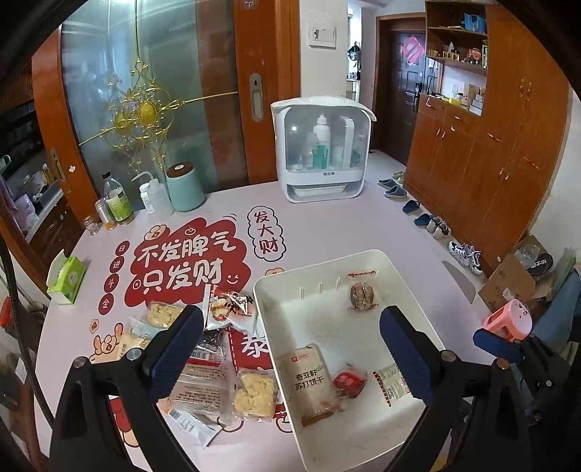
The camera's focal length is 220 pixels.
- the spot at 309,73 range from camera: 0.52 m
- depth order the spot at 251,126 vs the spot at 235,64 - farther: The spot at 251,126
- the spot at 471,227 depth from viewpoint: 1.35 m
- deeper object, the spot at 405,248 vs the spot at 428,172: The spot at 428,172
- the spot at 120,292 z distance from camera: 0.42 m
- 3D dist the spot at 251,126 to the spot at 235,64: 0.22 m
